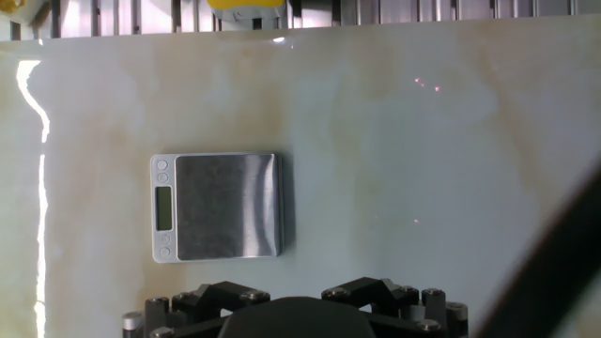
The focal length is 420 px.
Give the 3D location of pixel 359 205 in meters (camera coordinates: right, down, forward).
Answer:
(0.056, 0.040, 0.427)

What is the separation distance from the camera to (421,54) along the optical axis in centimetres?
42.9

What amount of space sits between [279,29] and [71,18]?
0.207m

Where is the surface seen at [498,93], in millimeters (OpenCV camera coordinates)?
(196, -72, 430)

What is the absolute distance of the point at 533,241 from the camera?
42.9 centimetres

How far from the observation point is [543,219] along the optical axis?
429 millimetres

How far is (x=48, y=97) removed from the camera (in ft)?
1.383

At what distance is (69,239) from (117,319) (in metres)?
0.093

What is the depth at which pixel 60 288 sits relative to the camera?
1.384 feet

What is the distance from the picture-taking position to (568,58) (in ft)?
1.413

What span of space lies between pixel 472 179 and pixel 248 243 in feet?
0.763

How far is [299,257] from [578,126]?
0.312 m

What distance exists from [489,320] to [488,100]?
0.724 ft

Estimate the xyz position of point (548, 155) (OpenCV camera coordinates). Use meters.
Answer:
(0.248, -0.010, 0.430)

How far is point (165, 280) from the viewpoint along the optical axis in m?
0.424

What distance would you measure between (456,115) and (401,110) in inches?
2.21

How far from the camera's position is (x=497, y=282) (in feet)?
1.405

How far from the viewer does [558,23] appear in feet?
1.415
